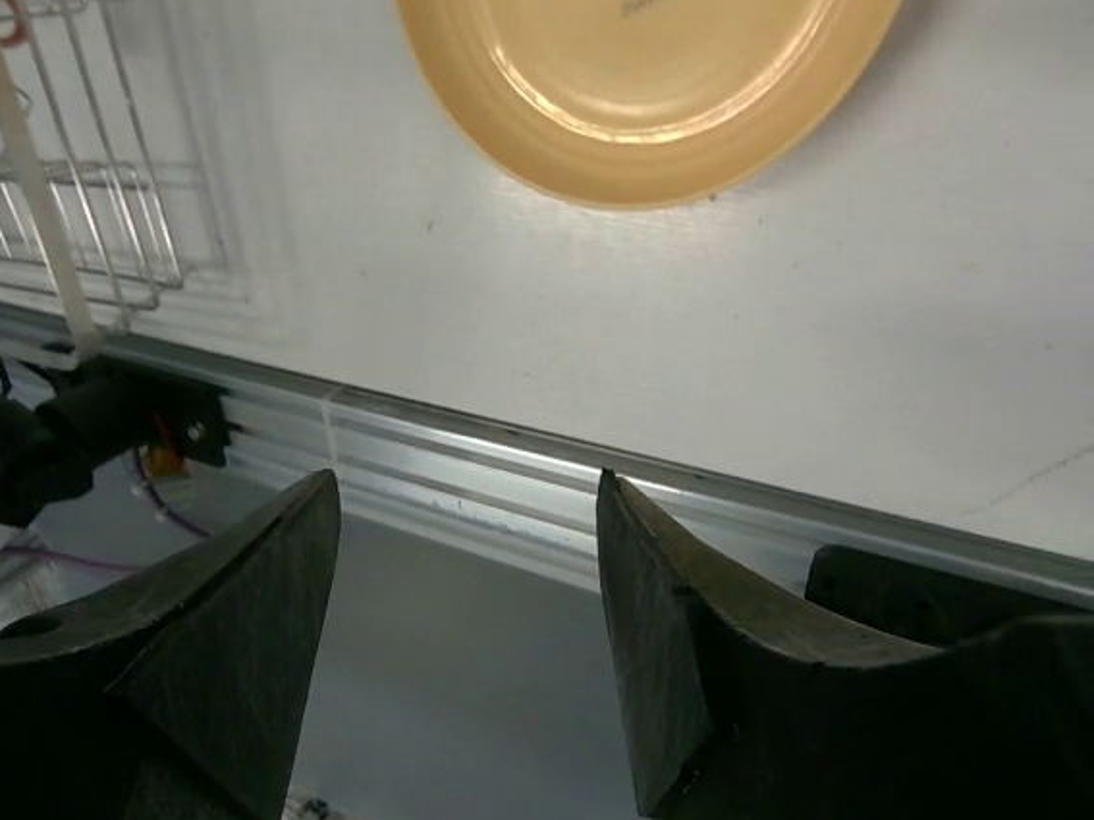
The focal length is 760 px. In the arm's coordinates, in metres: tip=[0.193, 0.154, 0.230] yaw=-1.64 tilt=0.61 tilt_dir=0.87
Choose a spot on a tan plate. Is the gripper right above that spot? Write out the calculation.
Tan plate: pixel (624, 70)
Going straight down, the gripper lands at: (745, 206)
Gap right in the image ≈ -0.057 m
Gap up in the image ≈ 0.050 m
Image right, in the arm's axes = (cos(yaw), sin(yaw)) = (cos(-1.64), sin(-1.64)) = (-0.069, -0.998)
Image up, in the arm's axes = (-sin(yaw), cos(yaw)) = (0.998, -0.069)
Move = gap right × image right + gap up × image up = -0.057 × (-0.069, -0.998) + 0.050 × (0.998, -0.069) = (0.054, 0.053) m
New position = tip + move = (0.193, 0.154) + (0.054, 0.053) = (0.247, 0.207) m
Length of the move = √(0.054² + 0.053²) = 0.076 m
Lined up (within 0.02 m)? 0.076 ≥ 0.02, so no
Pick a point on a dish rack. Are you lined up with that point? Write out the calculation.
Dish rack: pixel (54, 220)
Going straight down, the gripper lands at: (745, 206)
Gap right in the image ≈ -0.313 m
Gap up in the image ≈ -0.023 m
Image right, in the arm's axes = (cos(yaw), sin(yaw)) = (cos(-1.64), sin(-1.64)) = (-0.069, -0.998)
Image up, in the arm's axes = (-sin(yaw), cos(yaw)) = (0.998, -0.069)
Move = gap right × image right + gap up × image up = -0.313 × (-0.069, -0.998) + (-0.023) × (0.998, -0.069) = (-0.001, 0.314) m
New position = tip + move = (0.193, 0.154) + (-0.001, 0.314) = (0.192, 0.468) m
Length of the move = √((-0.001)² + 0.314²) = 0.314 m
Lined up (within 0.02 m)? 0.314 ≥ 0.02, so no
